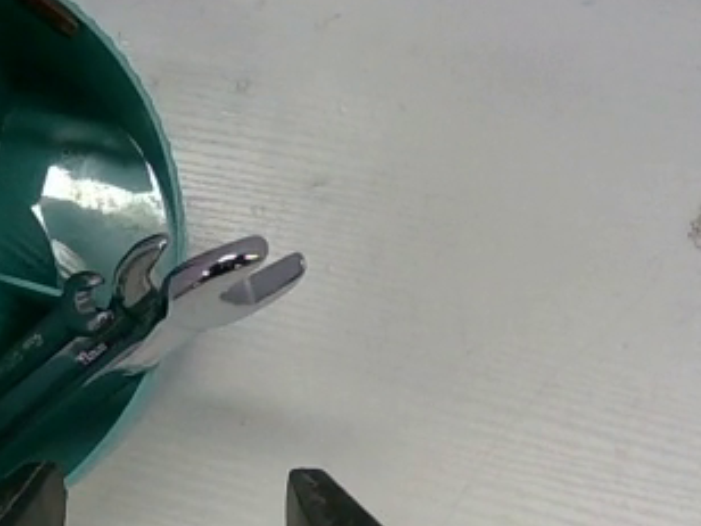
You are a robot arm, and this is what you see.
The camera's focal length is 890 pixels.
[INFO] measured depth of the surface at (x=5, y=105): 0.276m
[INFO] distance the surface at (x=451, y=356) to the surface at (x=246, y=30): 0.131m
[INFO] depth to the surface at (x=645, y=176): 0.327m
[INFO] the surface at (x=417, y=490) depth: 0.298m
